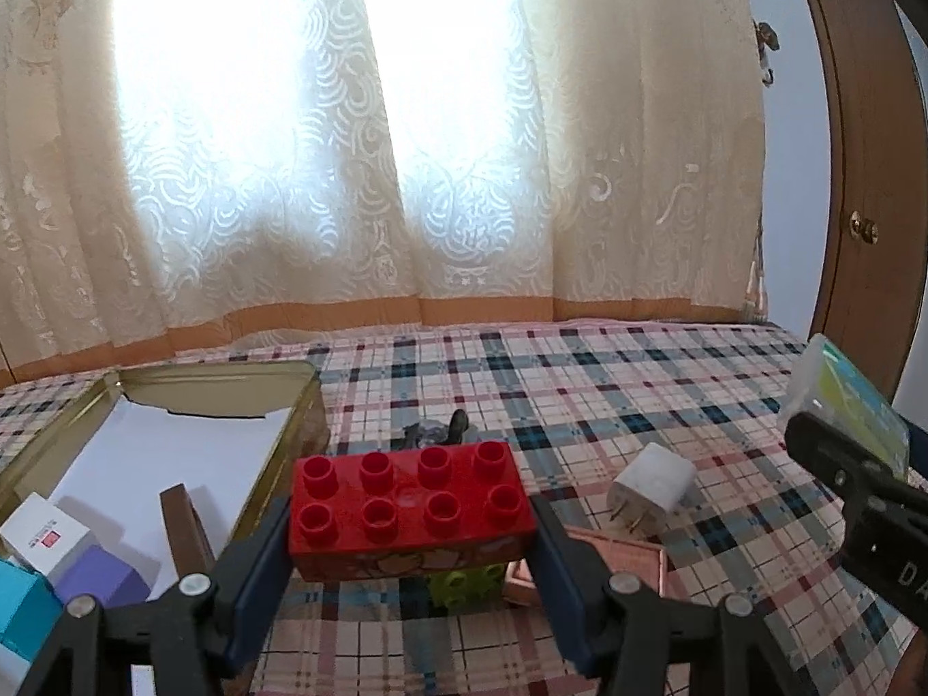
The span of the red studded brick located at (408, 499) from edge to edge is 3.3 centimeters.
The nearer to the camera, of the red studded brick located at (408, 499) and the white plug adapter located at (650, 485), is the red studded brick.
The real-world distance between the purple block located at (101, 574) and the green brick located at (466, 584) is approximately 17.2 centimeters.
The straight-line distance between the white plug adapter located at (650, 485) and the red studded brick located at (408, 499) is 15.6 centimeters.
